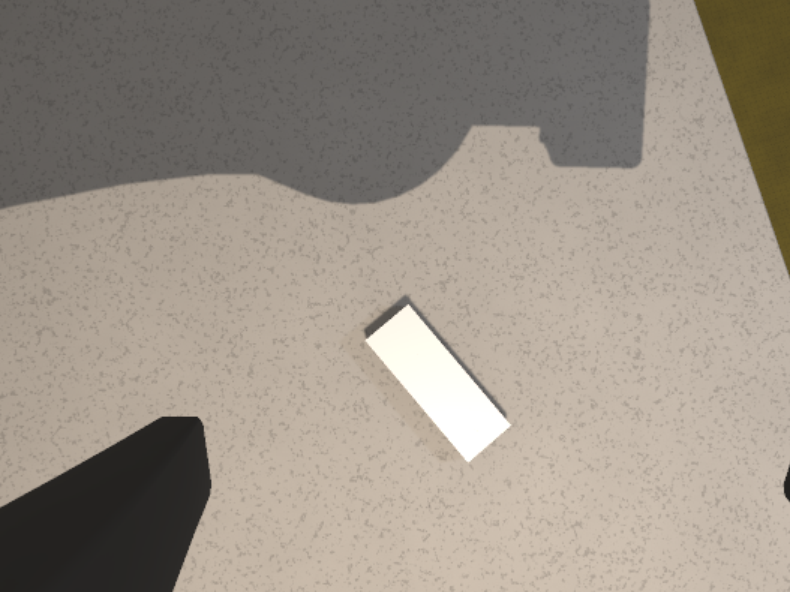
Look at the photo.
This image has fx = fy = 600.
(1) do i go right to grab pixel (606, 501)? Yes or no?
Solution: yes
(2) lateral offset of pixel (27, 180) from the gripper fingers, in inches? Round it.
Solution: 10 in left
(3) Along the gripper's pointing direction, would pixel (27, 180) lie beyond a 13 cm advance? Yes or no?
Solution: yes
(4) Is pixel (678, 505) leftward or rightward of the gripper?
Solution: right
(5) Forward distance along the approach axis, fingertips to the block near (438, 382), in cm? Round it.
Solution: 22 cm
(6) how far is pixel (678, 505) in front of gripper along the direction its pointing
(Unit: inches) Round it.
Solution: 8 in
